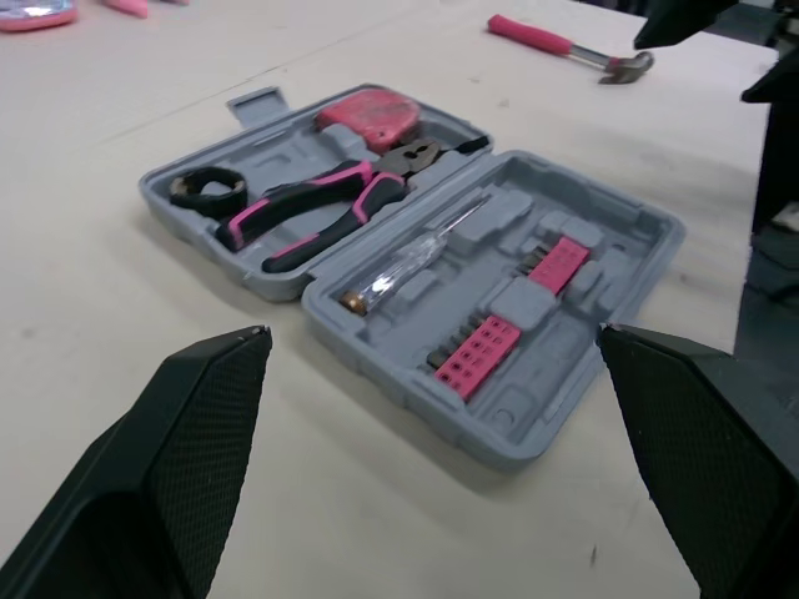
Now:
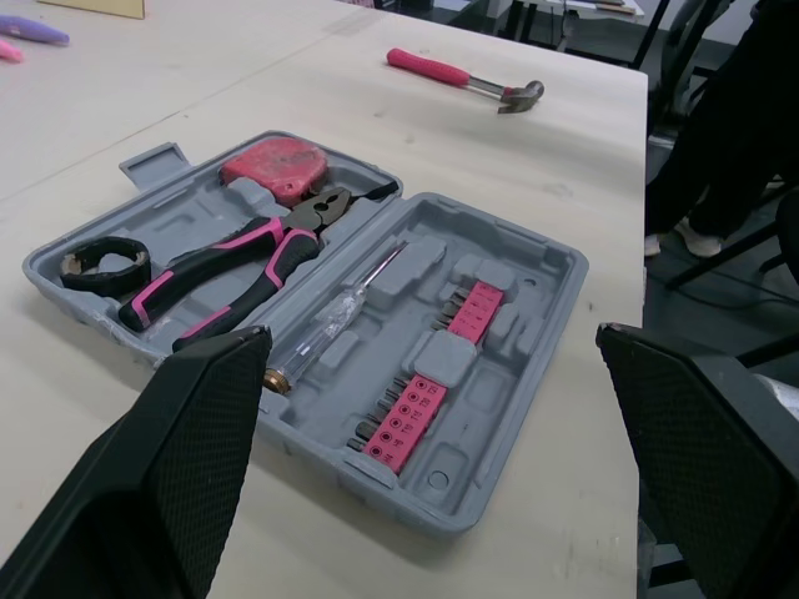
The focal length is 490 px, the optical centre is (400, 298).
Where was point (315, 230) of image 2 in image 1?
[403, 175]
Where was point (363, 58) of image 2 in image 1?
[465, 23]
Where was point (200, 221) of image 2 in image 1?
[294, 161]
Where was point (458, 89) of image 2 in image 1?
[559, 58]
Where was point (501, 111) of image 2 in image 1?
[603, 81]
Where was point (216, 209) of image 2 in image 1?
[310, 151]
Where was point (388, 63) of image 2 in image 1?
[489, 29]
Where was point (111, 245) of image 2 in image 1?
[214, 174]
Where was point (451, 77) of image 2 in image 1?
[552, 46]
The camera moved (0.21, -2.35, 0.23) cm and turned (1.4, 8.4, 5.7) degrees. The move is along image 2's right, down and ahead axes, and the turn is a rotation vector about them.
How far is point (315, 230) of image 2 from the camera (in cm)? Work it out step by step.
Match in image 1: (403, 175)
Lens distortion: small
Without the rotation = (403, 175) rotated by (-1.4, -8.4, -5.7) degrees = (319, 190)
Parallax in y = 190 - 230 = -40 px
Pixels from centre = 190 - 298 = -108 px
Depth = (focal length × move down - pixels from centre × move ahead) / parallax = (490 × (-2.35) - (-108) × 0.23) / (-40) = (-1151.5 - (-24.84)) / (-40) = -1126.66 / (-40) = 28.2 cm
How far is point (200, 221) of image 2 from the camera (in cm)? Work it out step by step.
Match in image 1: (294, 161)
Lens distortion: small
Without the rotation = (294, 161) rotated by (-1.4, -8.4, -5.7) degrees = (204, 183)
Parallax in y = 183 - 221 = -38 px
Pixels from centre = 183 - 298 = -115 px
Depth = (focal length × move down - pixels from centre × move ahead) / parallax = (490 × (-2.35) - (-115) × 0.23) / (-38) = (-1151.5 - (-26.45)) / (-38) = -1125.05 / (-38) = 29.6 cm
